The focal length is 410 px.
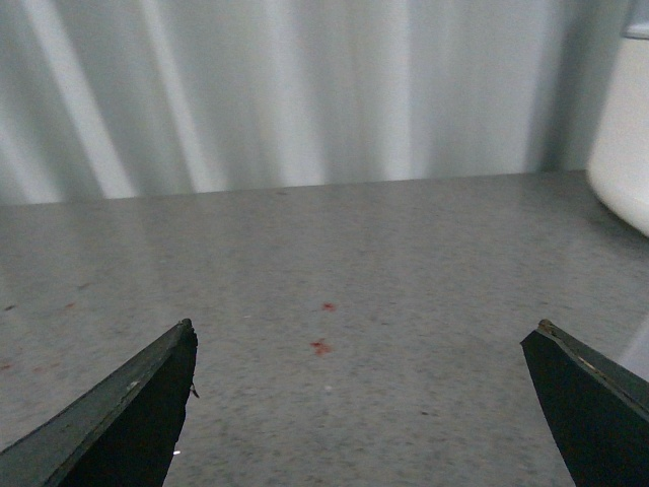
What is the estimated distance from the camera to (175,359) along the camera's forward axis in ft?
0.283

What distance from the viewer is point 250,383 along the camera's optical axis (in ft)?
0.895

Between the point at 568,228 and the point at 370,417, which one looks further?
the point at 568,228

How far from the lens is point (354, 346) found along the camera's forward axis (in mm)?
292

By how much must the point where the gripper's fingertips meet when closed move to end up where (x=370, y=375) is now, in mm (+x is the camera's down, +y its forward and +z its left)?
(61, 164, -22)

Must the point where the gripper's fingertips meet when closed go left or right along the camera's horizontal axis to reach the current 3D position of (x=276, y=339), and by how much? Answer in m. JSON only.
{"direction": "left", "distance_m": 0.045}

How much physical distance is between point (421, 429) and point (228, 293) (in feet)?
0.718

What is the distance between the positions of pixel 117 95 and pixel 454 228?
1.612 feet

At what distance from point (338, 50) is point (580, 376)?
517 mm

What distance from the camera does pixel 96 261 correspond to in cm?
47.9

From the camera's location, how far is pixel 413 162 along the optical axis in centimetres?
56.7

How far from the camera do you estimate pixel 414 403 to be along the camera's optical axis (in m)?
0.241

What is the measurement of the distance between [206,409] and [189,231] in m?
0.316

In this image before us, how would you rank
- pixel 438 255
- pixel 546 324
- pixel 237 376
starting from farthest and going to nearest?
pixel 438 255, pixel 237 376, pixel 546 324

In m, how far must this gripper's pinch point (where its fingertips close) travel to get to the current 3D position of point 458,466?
0.146

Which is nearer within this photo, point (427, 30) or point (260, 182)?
point (427, 30)

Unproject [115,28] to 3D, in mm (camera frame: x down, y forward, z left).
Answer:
(-284, 516, 269)

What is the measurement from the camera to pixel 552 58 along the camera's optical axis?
1.608ft

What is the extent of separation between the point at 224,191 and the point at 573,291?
1.663 feet

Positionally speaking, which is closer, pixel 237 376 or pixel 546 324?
pixel 546 324

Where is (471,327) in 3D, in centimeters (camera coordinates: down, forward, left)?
(5.7, 29.4, -10.7)

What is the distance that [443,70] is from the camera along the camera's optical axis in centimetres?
51.3

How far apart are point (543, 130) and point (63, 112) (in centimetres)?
67.2

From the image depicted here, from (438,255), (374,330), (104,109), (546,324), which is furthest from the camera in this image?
(104,109)

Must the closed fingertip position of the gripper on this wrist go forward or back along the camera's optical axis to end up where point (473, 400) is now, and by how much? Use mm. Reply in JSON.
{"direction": "forward", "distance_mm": 135}

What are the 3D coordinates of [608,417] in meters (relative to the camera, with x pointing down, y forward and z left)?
(0.031, 0.074, -0.053)

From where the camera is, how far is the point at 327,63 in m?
0.524
